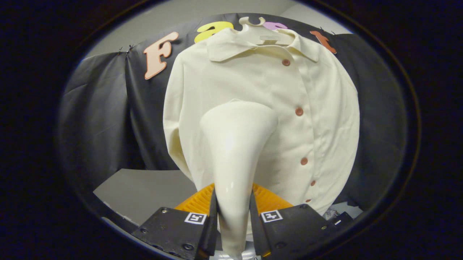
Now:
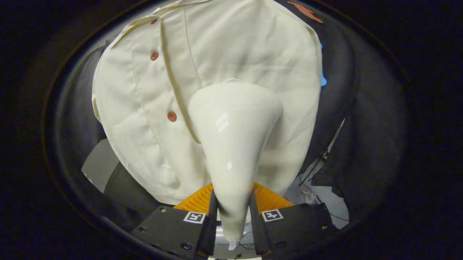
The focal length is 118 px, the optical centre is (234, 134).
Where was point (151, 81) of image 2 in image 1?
[293, 130]
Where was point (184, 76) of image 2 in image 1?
[318, 132]
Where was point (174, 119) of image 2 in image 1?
[304, 165]
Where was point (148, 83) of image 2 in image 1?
[290, 131]
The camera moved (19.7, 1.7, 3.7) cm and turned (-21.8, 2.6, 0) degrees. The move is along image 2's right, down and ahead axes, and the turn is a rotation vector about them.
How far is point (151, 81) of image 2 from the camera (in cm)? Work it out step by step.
Match in image 1: (293, 130)
Lens distortion: too large to triangulate
Depth by eye ≈ 11.7 cm
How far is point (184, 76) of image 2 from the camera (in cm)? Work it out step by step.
Match in image 1: (318, 132)
Lens distortion: too large to triangulate
Depth by eye ≈ 12.1 cm
